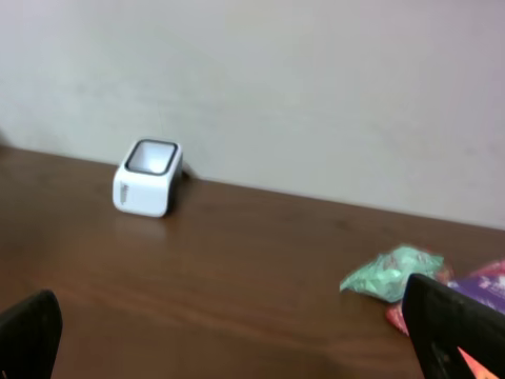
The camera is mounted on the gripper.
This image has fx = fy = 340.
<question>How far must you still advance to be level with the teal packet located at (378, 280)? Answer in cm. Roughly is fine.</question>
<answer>24 cm.</answer>
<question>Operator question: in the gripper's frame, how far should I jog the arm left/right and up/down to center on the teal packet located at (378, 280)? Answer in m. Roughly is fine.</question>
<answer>0.18 m to the right and 0.19 m down.</answer>
